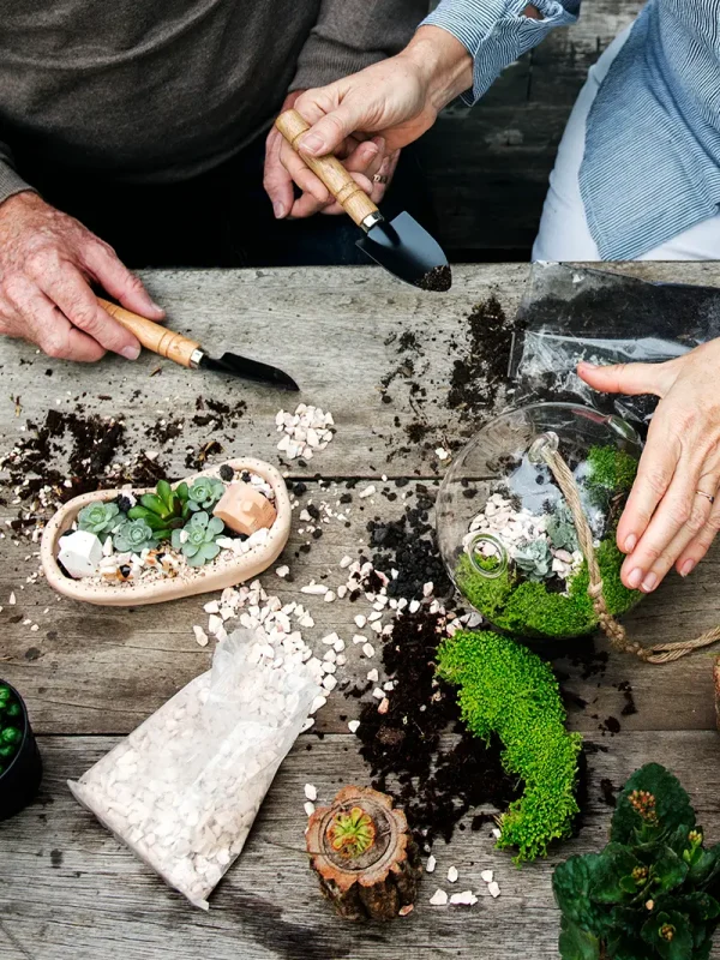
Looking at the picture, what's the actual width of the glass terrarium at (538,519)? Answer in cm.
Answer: It's about 19.5 cm across.
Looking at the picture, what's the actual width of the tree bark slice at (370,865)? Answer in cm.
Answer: It's about 10.2 cm across.
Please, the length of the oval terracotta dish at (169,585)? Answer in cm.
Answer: I'd put the oval terracotta dish at (169,585) at 21.4 cm.
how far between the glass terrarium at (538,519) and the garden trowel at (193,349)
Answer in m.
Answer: About 0.368 m apart.
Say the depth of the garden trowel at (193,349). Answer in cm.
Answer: Close to 124.7 cm.
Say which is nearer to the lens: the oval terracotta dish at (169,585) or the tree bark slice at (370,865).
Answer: The tree bark slice sits closer.
